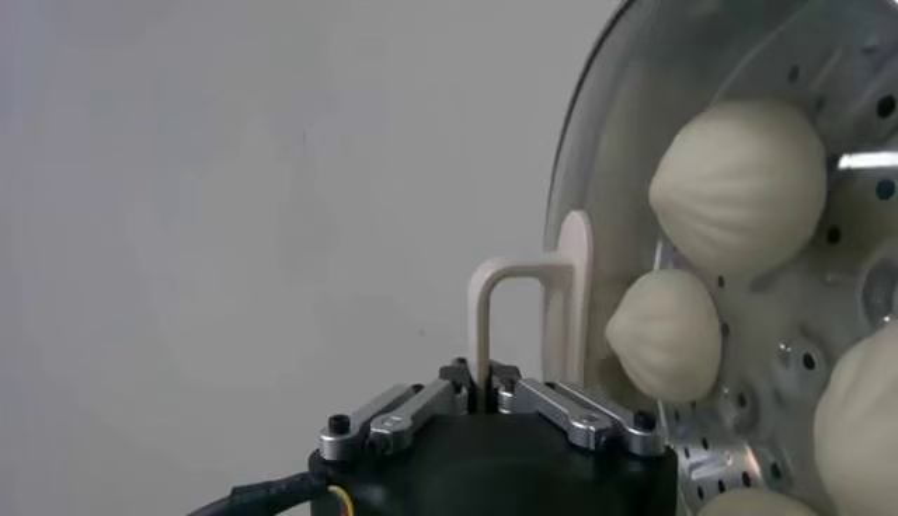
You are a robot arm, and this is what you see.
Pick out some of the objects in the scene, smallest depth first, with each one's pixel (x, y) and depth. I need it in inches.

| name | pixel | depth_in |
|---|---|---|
| white steamed bun | [856, 415] | 4.7 |
| white steamed bun | [740, 189] | 7.1 |
| white steamed bun | [664, 333] | 9.7 |

